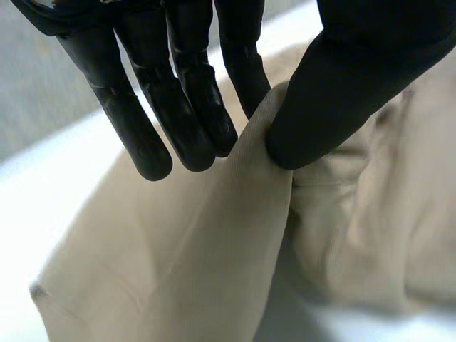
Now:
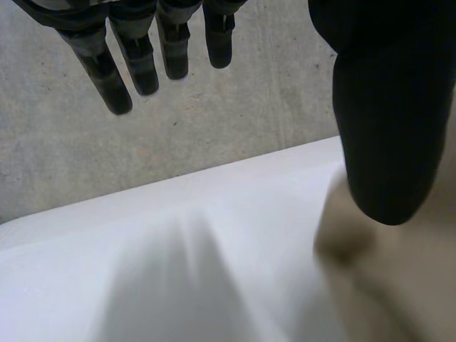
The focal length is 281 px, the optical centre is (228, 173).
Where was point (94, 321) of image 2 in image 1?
[93, 196]
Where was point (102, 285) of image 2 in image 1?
[91, 182]
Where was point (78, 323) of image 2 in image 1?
[85, 200]
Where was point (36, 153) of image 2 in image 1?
out of view
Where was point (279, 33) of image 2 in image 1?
out of view
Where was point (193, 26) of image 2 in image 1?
out of view
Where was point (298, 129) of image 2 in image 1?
[212, 43]
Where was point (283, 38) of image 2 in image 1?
out of view
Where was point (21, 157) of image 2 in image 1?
out of view
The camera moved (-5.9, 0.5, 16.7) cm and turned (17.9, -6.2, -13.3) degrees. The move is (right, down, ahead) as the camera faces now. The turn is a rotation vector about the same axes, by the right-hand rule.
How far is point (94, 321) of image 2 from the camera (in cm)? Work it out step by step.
Same point in image 1: (93, 196)
Lens distortion: small
Without the rotation = (93, 196) rotated by (-17.9, 6.2, 13.3) degrees = (110, 256)
Disparity in y = 256 − 321 = -65 px
Pixels from centre = 256 − 173 = 83 px
Depth = (focal length × move down − pixels from centre × move ahead) ÷ disparity = (281 × 0.5 − 83 × 16.7) ÷ (-65) = (140.5 − 1386.1) ÷ (-65) = -1245.6 ÷ (-65) = 19.2 cm
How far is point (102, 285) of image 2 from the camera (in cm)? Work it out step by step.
Same point in image 1: (91, 182)
Lens distortion: small
Without the rotation = (91, 182) rotated by (-17.9, 6.2, 13.3) degrees = (113, 241)
Disparity in y = 241 − 285 = -44 px
Pixels from centre = 241 − 173 = 68 px
Depth = (focal length × move down − pixels from centre × move ahead) ÷ disparity = (281 × 0.5 − 68 × 16.7) ÷ (-44) = (140.5 − 1135.6) ÷ (-44) = -995.1 ÷ (-44) = 22.6 cm
